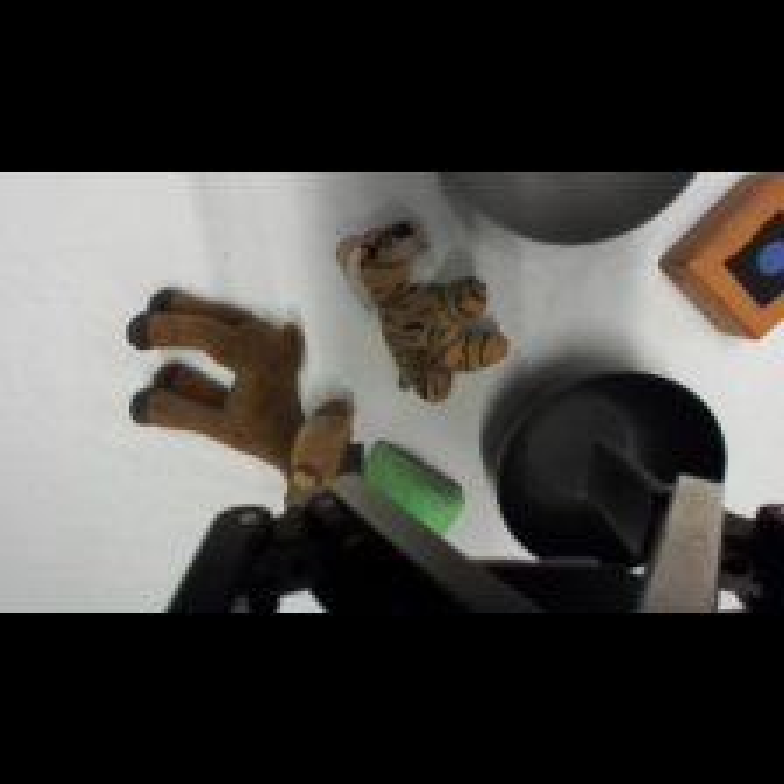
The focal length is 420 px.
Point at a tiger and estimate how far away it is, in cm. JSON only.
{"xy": [425, 316], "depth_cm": 27.3}
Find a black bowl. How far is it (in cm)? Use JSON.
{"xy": [561, 449], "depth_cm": 39.1}
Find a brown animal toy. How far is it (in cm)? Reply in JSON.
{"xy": [264, 390], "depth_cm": 32.8}
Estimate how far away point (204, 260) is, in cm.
34.7
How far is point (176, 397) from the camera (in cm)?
34.3
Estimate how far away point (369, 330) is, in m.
0.36
